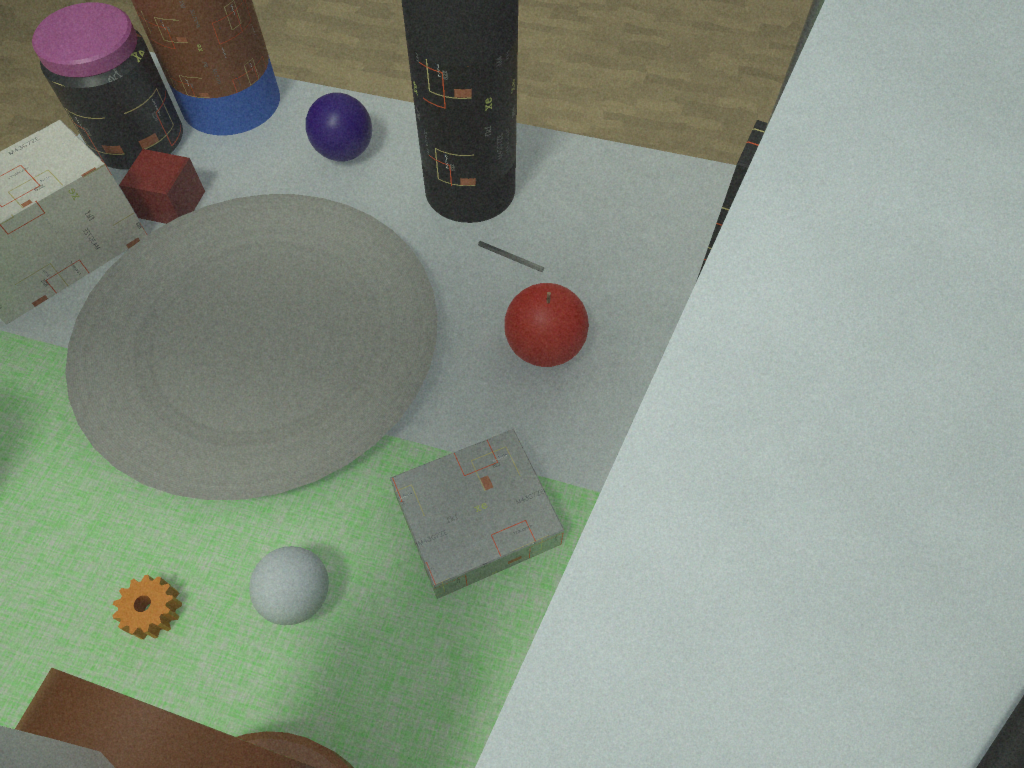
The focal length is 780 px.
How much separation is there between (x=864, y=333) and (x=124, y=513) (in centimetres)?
47.5

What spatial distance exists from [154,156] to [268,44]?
1.392 meters

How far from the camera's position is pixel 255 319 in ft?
1.920

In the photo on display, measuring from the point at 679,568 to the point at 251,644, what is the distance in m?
0.380

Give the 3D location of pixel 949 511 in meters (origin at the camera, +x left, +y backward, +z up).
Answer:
(-0.097, -0.173, -0.028)

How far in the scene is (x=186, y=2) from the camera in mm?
580

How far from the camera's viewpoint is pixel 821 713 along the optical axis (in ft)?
0.500

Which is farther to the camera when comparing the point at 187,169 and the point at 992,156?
the point at 187,169

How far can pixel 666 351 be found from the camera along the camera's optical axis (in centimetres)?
19.4

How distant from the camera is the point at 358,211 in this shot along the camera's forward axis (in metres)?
0.623

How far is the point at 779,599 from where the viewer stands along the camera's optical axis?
0.536 ft

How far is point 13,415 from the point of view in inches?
21.58

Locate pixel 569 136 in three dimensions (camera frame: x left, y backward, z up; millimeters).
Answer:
(-51, -691, 218)

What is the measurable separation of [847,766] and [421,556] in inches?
13.63

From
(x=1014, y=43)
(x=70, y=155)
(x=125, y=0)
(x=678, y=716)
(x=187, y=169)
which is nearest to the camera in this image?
(x=678, y=716)

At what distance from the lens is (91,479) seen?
52.5cm

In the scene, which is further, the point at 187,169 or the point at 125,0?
the point at 125,0
